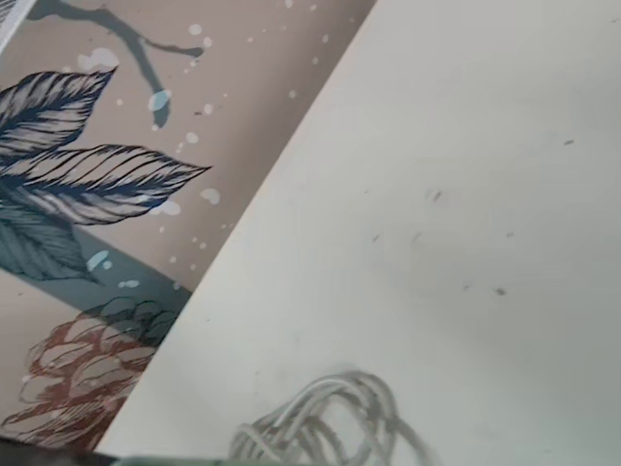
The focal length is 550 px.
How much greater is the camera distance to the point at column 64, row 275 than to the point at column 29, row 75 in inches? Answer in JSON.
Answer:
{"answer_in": 3.4}
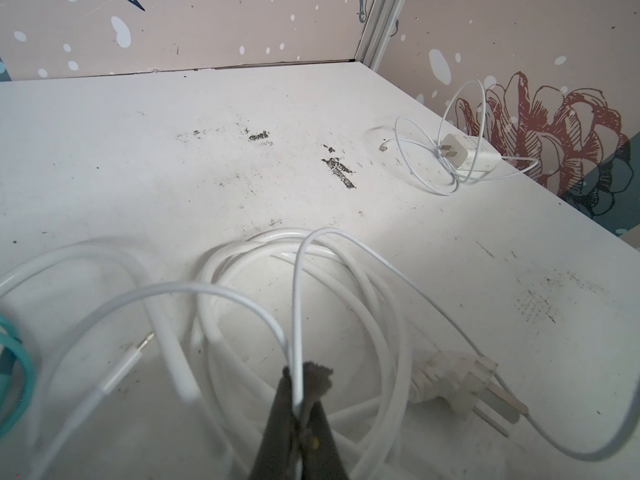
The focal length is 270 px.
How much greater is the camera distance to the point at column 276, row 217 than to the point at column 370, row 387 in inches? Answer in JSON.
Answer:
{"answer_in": 2.2}
